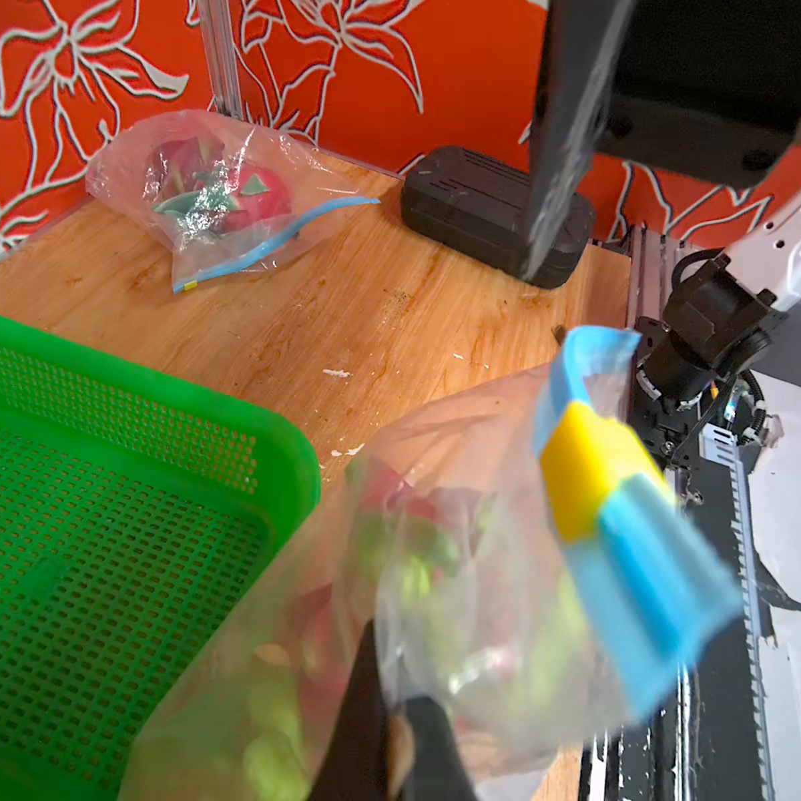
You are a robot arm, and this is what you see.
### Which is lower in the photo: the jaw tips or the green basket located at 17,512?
the jaw tips

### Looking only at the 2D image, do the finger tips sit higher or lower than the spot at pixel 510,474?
lower

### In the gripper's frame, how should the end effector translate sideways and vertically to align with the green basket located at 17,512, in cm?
left 30.0, then down 16.1

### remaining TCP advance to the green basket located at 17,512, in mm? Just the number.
219

